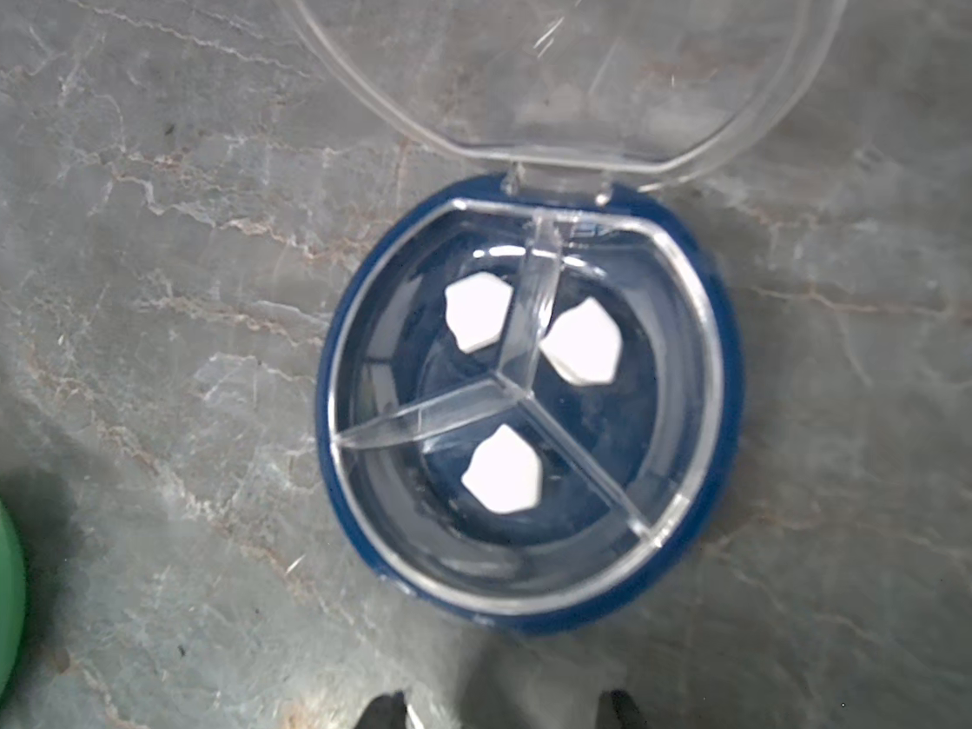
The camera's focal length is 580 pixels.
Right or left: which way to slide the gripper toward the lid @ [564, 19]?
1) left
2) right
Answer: 2
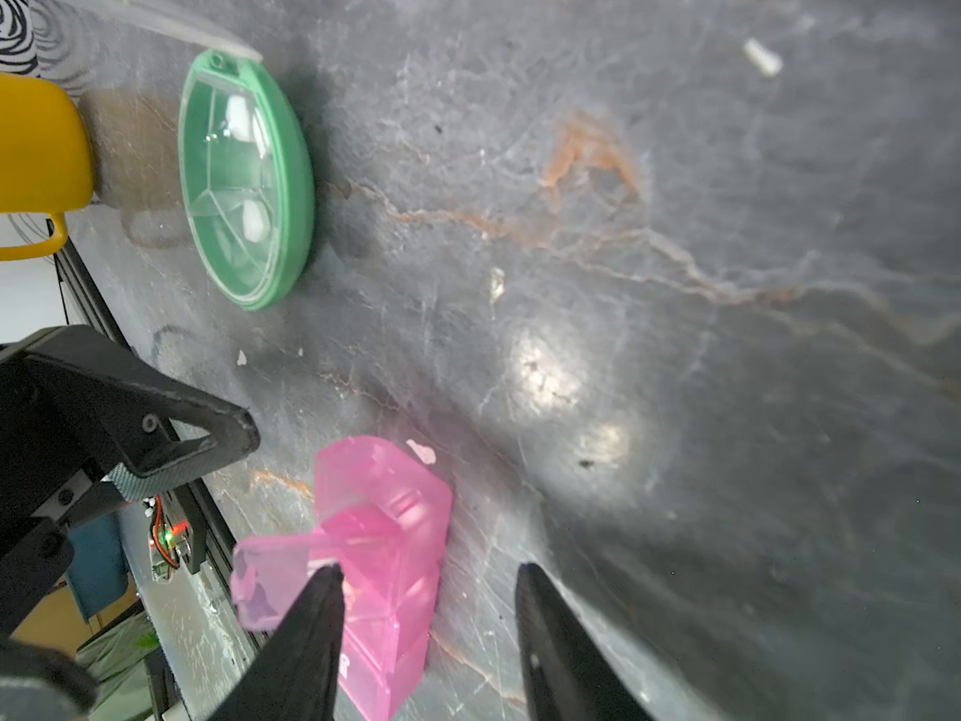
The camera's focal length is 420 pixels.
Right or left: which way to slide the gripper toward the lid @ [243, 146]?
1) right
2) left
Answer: 2
